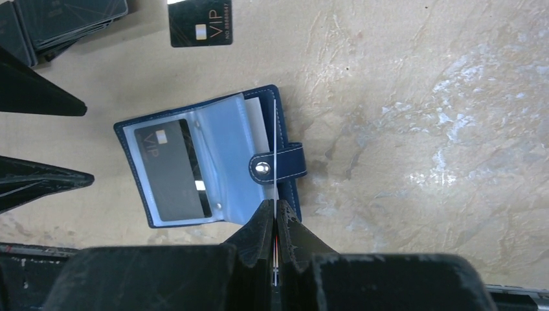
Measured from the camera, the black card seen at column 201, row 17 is 21.4 cm away.
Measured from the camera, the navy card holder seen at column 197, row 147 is 22.8 cm away.
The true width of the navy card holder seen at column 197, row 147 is 9.9 cm.
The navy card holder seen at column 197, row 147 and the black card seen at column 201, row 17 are 10.0 cm apart.
